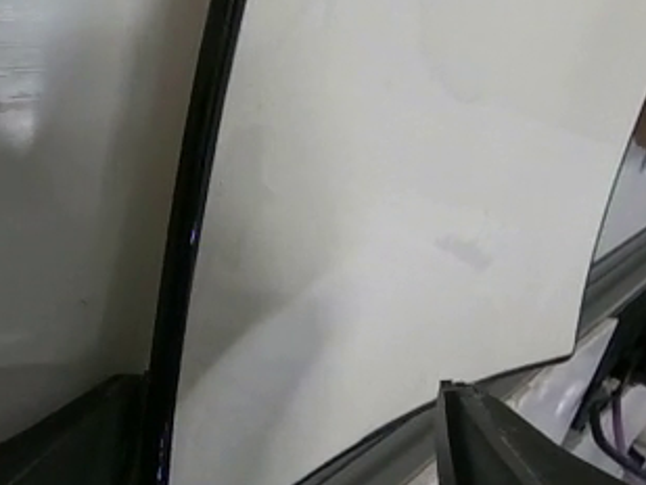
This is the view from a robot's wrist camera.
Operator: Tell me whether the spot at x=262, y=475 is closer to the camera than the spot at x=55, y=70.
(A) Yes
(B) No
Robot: (B) No
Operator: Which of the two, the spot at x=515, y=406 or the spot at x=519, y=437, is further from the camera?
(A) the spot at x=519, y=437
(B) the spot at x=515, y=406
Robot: (B) the spot at x=515, y=406
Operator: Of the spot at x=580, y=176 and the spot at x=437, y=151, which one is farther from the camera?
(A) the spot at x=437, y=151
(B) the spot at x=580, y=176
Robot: (B) the spot at x=580, y=176
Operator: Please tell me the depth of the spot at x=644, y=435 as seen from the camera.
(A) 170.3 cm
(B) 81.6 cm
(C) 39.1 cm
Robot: (B) 81.6 cm
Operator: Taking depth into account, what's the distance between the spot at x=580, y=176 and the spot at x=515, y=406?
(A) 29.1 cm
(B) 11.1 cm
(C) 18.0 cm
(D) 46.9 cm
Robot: (B) 11.1 cm
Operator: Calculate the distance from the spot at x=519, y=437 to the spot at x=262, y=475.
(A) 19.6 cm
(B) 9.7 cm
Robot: (B) 9.7 cm
